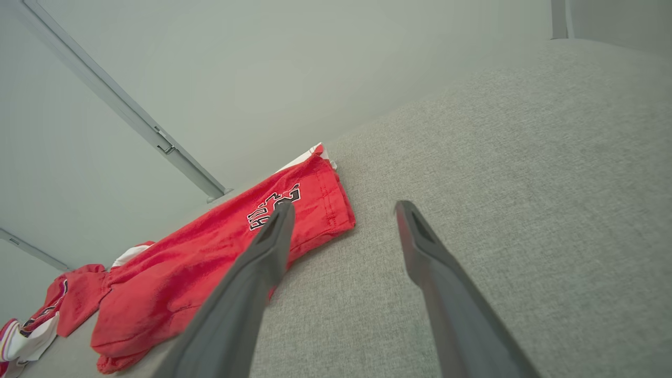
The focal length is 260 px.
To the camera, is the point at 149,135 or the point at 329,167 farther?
the point at 149,135

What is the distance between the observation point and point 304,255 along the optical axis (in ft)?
0.731

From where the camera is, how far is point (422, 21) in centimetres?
50.4

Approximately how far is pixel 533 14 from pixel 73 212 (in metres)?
1.400

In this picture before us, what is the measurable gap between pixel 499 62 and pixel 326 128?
0.414 m

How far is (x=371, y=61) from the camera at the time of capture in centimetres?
55.7

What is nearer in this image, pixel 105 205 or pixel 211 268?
pixel 211 268

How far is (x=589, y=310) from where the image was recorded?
11.5 cm

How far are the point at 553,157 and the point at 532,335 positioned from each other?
0.123 m

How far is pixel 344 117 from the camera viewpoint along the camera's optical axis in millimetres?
643

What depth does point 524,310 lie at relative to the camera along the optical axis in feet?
0.418

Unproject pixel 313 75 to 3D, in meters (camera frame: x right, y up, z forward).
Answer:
(-0.053, 0.251, 0.582)

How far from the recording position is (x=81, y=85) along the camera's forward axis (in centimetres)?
59.4

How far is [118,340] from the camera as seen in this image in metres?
0.209

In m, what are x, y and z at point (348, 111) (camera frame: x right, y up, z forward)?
(0.029, 0.187, 0.631)

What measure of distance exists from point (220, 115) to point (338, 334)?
2.056ft

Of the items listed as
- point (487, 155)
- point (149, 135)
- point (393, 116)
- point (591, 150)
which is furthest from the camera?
point (149, 135)

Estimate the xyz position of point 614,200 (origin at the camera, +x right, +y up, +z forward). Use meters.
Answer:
(0.156, -0.007, 0.141)

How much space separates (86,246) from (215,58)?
0.961 meters

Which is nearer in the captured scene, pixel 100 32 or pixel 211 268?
pixel 211 268

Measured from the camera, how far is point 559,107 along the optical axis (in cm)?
21.1

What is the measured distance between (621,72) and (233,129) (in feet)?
2.264

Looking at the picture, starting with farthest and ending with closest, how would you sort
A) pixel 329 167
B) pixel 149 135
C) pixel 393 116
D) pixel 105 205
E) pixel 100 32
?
pixel 105 205, pixel 149 135, pixel 100 32, pixel 393 116, pixel 329 167
